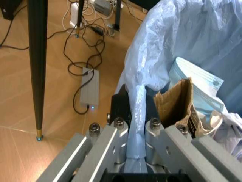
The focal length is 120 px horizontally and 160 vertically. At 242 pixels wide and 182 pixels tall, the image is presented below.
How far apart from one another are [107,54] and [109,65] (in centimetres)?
10.3

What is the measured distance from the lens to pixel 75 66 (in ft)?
3.254

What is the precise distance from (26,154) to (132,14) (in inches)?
63.72

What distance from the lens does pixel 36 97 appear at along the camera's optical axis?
49.0 centimetres

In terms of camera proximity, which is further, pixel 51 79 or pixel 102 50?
pixel 102 50

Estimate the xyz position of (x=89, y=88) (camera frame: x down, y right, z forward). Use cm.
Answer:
(-2.1, -22.4, 90.7)

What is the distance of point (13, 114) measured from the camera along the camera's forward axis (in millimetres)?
703

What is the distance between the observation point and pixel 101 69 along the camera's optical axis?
106.2 centimetres

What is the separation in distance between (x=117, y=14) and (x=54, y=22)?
24.87 inches

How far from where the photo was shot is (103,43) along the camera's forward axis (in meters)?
1.222

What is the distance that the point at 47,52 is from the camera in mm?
958

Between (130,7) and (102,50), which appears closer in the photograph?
(102,50)

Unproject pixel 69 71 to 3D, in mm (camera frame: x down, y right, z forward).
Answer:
(-125, -393, 953)

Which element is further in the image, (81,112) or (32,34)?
(81,112)

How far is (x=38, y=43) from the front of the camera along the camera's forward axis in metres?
0.364

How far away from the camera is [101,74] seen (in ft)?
3.407

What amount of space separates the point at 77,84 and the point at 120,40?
64.4 centimetres

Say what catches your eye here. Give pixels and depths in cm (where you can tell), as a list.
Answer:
- brown cardboard box (175, 104)
- black table leg (38, 64): 40.4 cm
